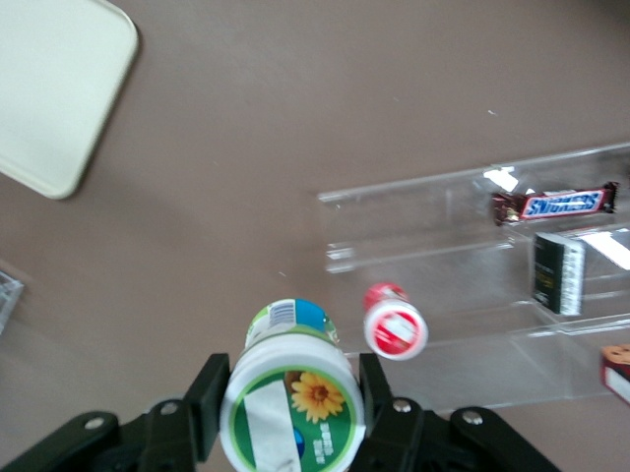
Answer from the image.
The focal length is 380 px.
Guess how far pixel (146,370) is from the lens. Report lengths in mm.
564
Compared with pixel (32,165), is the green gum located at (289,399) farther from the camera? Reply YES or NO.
NO
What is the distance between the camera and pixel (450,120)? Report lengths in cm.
48.7
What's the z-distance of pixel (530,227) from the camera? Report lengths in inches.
18.7
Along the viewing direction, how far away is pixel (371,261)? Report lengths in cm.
52.0
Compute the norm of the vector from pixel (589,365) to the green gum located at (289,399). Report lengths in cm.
38.1
